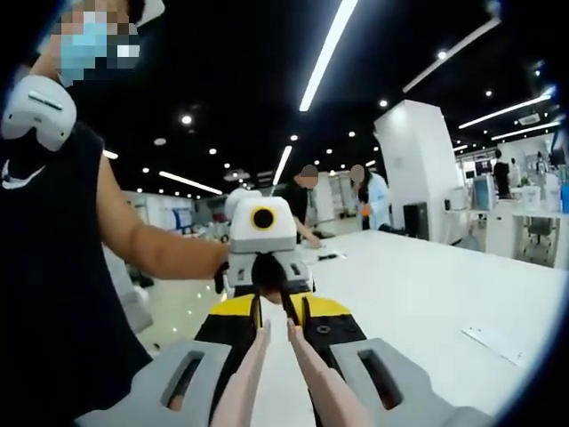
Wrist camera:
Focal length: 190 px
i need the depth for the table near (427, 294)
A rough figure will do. 0.5 metres
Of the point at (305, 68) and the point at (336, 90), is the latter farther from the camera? yes
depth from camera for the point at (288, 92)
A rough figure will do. 2.4 metres
